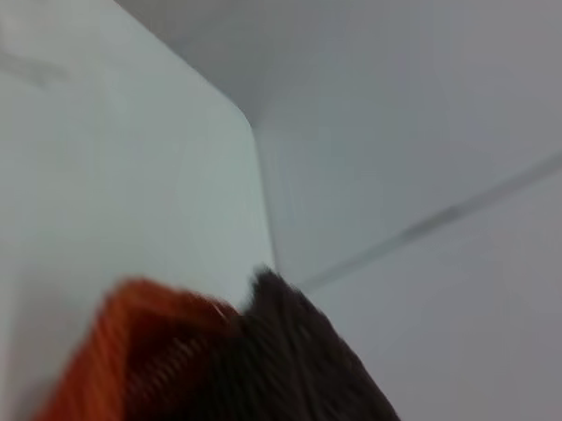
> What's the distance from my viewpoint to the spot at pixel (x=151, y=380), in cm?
about 37.6cm
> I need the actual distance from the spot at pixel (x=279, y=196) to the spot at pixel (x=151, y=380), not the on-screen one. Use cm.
about 35.9cm
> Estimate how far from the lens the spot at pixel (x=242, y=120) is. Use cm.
about 77.1cm
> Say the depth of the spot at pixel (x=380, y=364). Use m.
about 0.591m
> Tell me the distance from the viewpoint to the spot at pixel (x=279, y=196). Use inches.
about 28.3in
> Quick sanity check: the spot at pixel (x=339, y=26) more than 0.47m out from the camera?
yes
